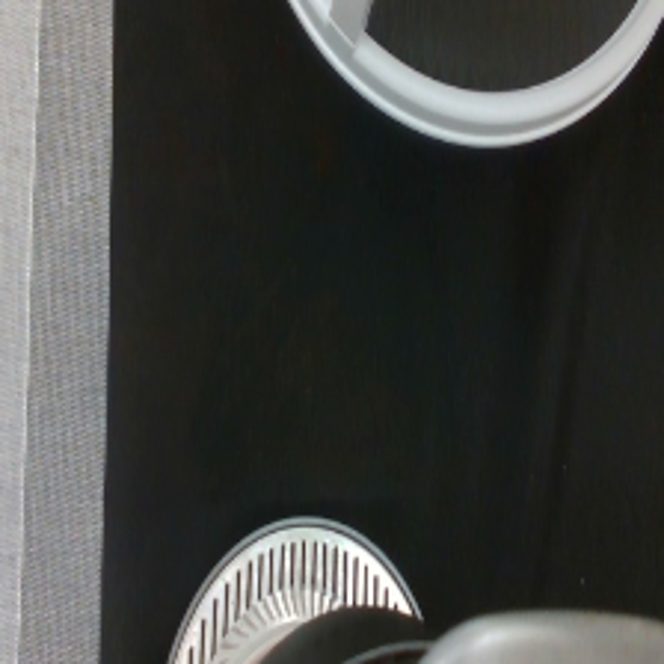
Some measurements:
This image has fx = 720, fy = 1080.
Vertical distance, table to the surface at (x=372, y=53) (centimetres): 2.3
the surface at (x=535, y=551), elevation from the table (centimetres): 0.0
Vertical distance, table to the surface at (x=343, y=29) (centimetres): 3.5
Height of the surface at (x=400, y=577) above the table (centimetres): 2.2
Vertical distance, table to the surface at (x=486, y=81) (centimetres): 1.7
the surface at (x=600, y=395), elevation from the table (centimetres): 0.0
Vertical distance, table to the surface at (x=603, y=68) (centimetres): 2.0
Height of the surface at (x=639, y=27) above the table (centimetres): 2.3
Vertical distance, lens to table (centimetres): 42.3
